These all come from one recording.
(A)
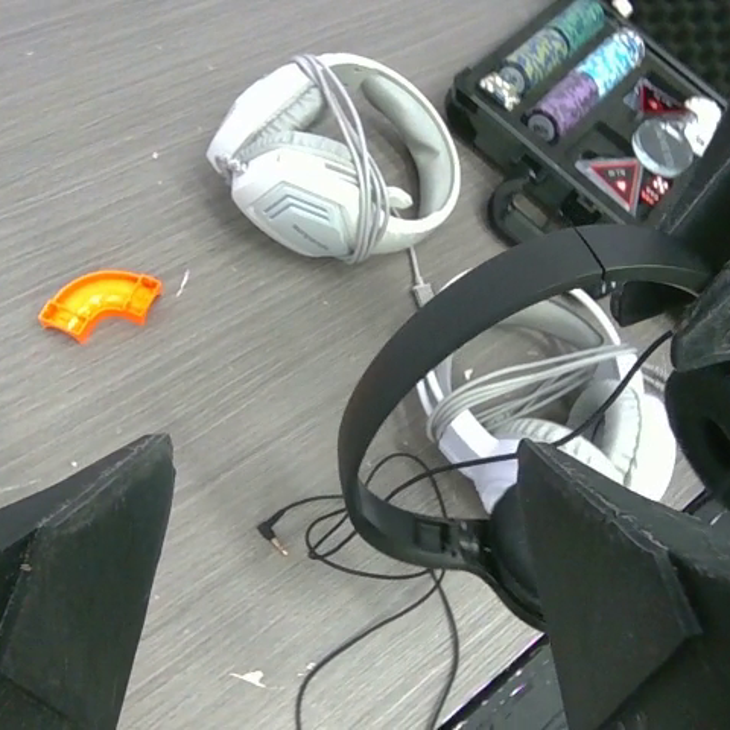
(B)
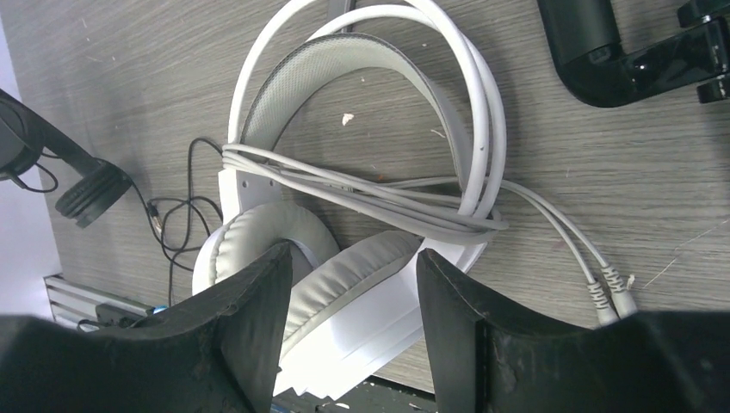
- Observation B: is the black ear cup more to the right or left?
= left
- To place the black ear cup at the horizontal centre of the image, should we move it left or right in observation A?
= left
